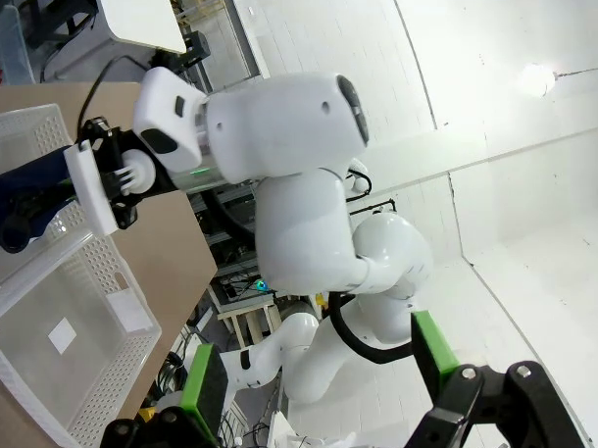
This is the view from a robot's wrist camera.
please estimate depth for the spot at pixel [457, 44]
3.15 m
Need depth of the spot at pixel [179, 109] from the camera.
0.28 m
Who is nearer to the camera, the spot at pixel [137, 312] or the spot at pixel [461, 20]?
the spot at pixel [137, 312]
